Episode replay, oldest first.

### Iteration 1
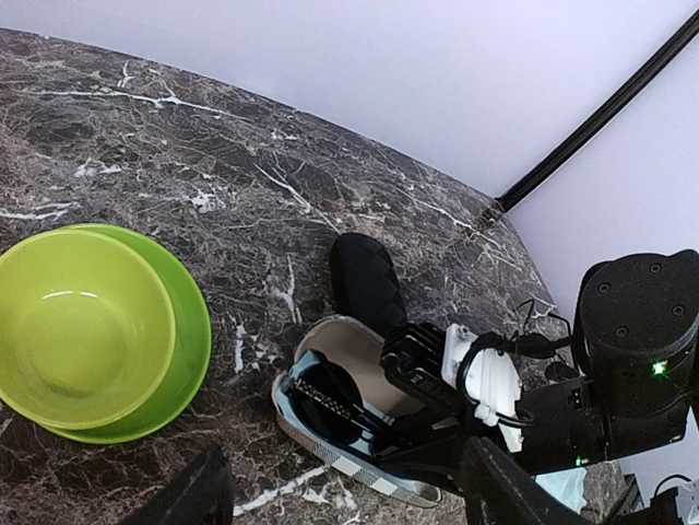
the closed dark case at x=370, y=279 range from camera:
33.9cm

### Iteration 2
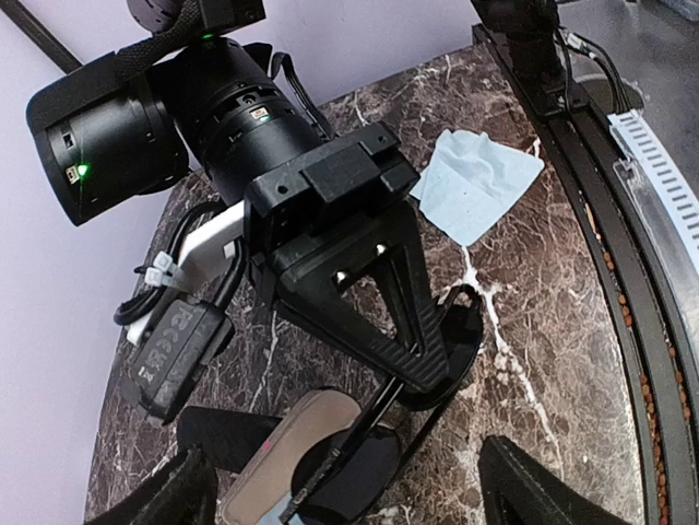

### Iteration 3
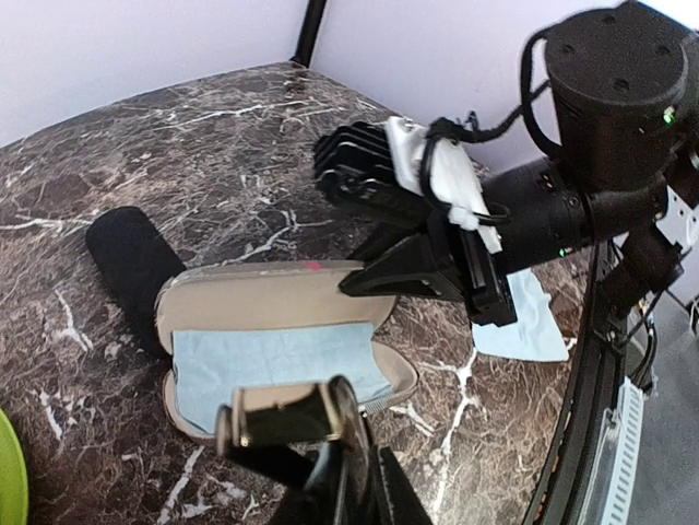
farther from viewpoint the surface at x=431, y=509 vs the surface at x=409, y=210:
the surface at x=431, y=509
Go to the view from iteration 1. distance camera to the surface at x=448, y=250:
54.0cm
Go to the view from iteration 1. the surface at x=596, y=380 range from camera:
14.0cm
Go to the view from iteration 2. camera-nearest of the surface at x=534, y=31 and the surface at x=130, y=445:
the surface at x=534, y=31
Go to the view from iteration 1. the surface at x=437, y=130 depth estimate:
66.8cm
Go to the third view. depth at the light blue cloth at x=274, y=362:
22.7cm
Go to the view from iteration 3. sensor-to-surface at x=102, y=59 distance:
42.2cm
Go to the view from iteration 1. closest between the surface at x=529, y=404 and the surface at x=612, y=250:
the surface at x=529, y=404
